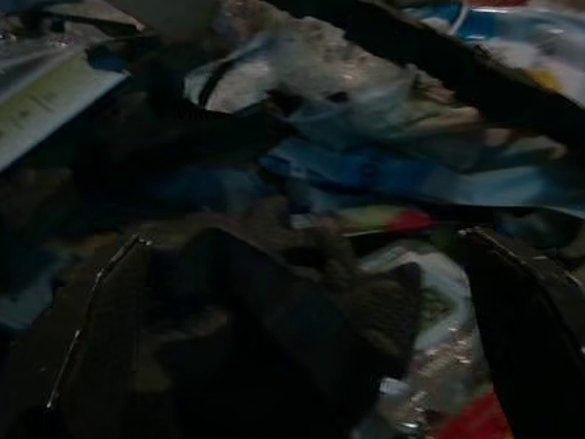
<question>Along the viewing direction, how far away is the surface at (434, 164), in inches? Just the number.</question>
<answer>9.5</answer>
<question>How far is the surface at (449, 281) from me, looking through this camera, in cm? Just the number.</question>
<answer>21.2</answer>
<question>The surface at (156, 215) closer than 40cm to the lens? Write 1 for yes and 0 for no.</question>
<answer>1</answer>
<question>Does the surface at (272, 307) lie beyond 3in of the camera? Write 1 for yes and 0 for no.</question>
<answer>1</answer>
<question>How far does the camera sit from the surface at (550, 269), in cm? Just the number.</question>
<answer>8.9</answer>
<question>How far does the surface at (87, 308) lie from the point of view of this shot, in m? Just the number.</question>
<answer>0.080</answer>
